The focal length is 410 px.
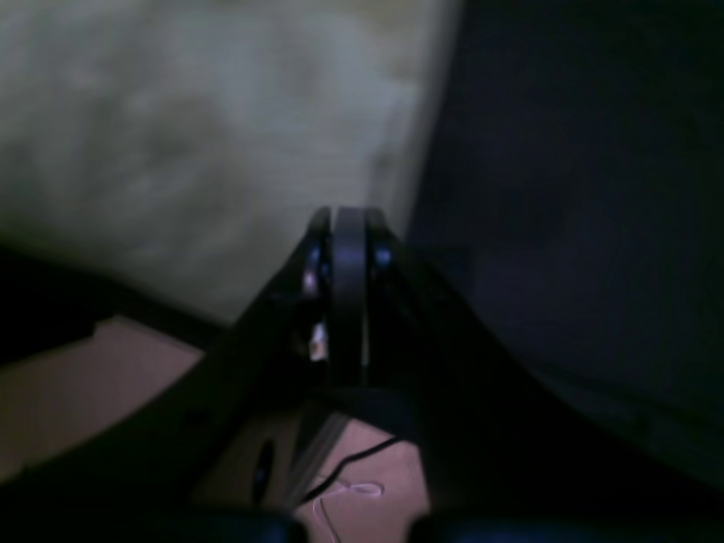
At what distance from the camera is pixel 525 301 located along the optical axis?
0.151 meters

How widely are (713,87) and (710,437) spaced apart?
0.115 metres

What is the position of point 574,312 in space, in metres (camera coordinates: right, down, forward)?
(0.075, 0.015, 0.147)

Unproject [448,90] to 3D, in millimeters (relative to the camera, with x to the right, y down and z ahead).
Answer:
(29, -62, 142)

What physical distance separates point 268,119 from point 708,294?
6.52 inches

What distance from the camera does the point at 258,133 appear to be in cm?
16.6

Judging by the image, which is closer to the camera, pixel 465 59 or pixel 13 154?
pixel 465 59

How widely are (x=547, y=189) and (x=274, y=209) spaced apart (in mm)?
104

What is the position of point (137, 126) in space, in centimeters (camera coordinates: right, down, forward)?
(-10.1, -6.5, 18.3)

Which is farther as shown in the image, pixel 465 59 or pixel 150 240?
pixel 150 240

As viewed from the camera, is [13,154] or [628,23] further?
[13,154]

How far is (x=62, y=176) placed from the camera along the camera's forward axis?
0.202 m

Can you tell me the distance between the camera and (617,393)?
0.490 ft

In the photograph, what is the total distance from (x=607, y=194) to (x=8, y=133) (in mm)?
274

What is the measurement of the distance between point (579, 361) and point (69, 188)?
0.242 meters

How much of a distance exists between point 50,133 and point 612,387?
27.0 centimetres

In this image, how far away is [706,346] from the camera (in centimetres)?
13.7

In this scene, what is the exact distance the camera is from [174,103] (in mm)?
175

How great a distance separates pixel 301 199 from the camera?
6.58 inches

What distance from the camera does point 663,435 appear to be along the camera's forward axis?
14.8cm

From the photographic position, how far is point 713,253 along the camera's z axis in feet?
0.426
